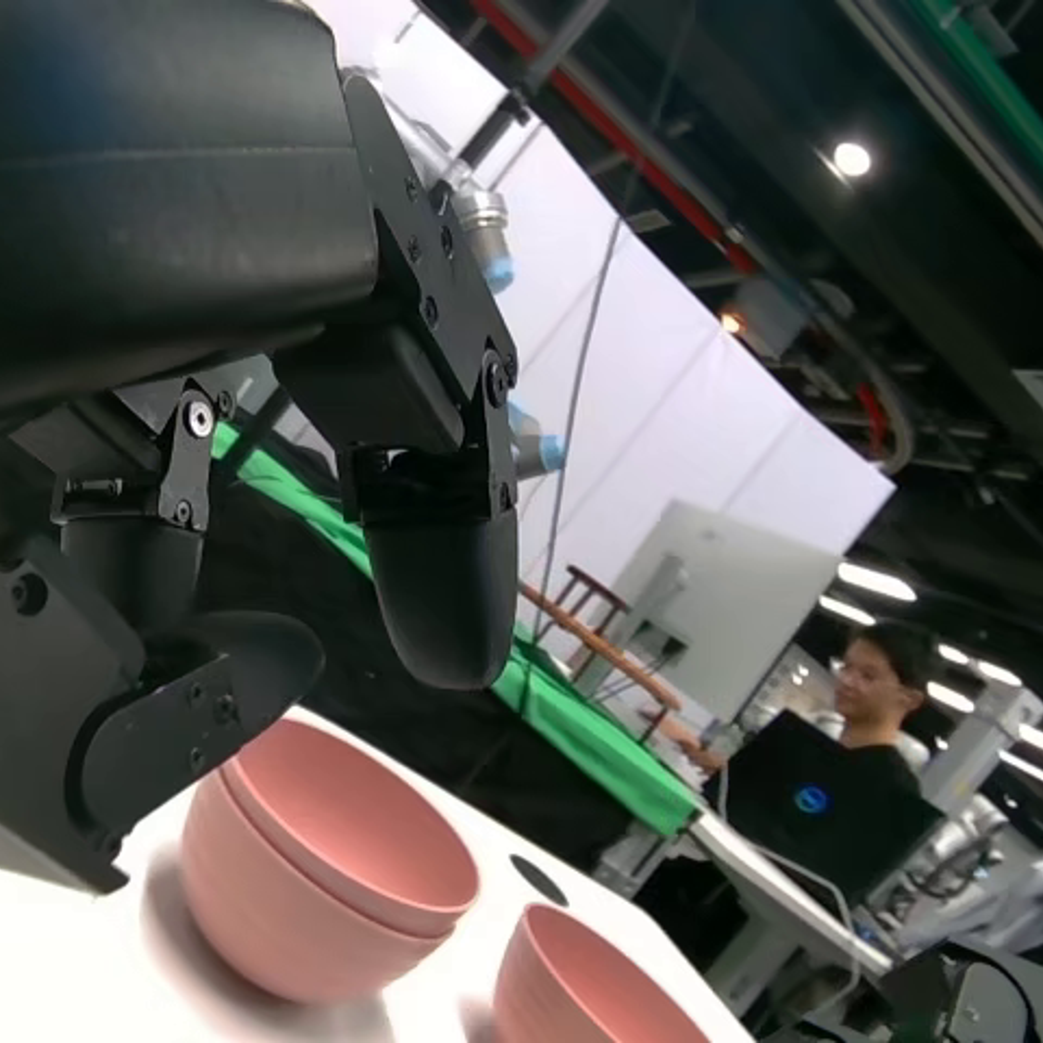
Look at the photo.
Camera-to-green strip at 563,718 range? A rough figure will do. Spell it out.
One hundred fourteen centimetres
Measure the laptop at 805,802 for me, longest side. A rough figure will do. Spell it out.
Thirty-six centimetres
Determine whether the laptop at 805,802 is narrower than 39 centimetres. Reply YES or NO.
YES
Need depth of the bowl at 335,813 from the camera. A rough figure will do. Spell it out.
Forty-one centimetres
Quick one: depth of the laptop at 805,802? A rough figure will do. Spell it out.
One hundred sixty-three centimetres
